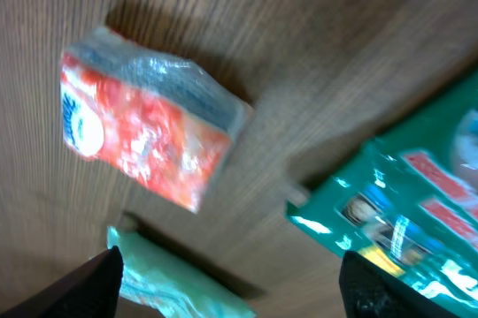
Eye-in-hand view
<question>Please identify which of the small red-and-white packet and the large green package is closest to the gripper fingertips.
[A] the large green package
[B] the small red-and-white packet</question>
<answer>[B]</answer>
